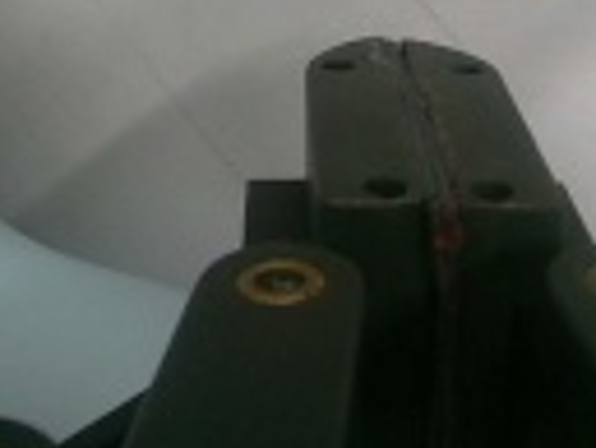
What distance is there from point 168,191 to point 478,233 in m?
0.048

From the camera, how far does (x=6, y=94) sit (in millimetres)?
119

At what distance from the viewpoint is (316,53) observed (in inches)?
4.66

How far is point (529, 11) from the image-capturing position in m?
0.118

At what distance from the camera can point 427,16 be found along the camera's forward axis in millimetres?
118

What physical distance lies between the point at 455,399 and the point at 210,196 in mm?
45

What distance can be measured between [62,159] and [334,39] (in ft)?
0.115

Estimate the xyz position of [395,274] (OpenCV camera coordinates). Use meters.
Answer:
(0.008, 0.004, 0.082)

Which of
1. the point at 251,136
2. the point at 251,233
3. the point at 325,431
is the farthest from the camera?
the point at 251,136

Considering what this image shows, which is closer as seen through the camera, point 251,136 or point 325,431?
point 325,431

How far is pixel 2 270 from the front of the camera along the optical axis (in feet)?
0.290

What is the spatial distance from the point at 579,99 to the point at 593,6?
11 mm

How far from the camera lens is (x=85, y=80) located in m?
0.119

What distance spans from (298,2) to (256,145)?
18 millimetres

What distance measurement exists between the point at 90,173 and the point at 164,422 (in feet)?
0.199

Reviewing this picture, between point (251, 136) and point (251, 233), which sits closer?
point (251, 233)

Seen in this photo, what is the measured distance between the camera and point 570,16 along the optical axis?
0.388 ft

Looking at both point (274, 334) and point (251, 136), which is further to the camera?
point (251, 136)

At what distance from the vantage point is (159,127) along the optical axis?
0.389 feet

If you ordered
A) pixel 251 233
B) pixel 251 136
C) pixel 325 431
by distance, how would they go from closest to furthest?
1. pixel 325 431
2. pixel 251 233
3. pixel 251 136

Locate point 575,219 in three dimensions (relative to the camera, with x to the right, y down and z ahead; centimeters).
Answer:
(2.5, 0.0, 8.8)

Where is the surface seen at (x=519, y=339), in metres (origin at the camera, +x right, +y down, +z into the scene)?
(0.018, 0.009, 0.082)

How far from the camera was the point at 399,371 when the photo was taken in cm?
8.3
